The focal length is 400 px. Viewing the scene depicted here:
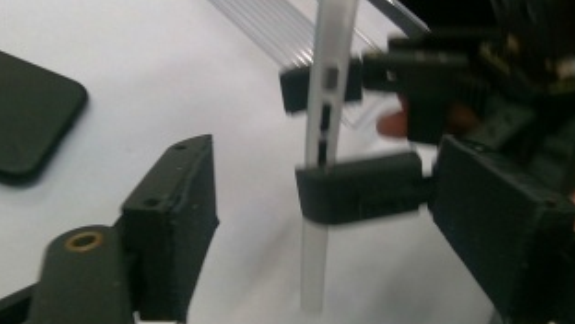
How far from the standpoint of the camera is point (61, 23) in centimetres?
28.0

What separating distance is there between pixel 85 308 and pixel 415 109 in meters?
0.172

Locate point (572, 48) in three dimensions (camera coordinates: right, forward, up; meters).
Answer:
(0.099, 0.139, 0.040)

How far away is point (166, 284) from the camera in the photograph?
73 millimetres

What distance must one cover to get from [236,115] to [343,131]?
98 mm

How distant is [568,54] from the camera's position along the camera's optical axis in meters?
0.140

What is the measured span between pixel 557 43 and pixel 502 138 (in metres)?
0.038

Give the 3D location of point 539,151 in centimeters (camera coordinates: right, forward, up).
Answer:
(9.1, 14.5, 0.4)

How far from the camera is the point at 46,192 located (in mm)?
210

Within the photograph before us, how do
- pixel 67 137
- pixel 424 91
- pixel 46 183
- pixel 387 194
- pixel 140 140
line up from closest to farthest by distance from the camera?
pixel 387 194
pixel 424 91
pixel 46 183
pixel 67 137
pixel 140 140

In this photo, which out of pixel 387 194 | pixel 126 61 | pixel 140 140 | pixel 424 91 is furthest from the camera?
pixel 126 61

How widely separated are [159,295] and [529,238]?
68 millimetres

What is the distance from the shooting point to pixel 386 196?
0.124 metres

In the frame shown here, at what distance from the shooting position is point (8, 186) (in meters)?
0.203

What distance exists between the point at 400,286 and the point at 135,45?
26.1cm

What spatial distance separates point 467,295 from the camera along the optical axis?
300 mm

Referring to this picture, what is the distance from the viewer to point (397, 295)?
0.272 metres

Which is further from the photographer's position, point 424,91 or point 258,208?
point 258,208

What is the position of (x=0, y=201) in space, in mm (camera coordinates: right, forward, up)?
(-143, 198, -20)

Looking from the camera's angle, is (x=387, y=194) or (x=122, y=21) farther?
(x=122, y=21)

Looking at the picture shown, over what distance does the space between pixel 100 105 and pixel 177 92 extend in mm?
55

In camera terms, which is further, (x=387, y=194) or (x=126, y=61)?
(x=126, y=61)

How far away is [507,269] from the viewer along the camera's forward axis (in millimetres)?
76
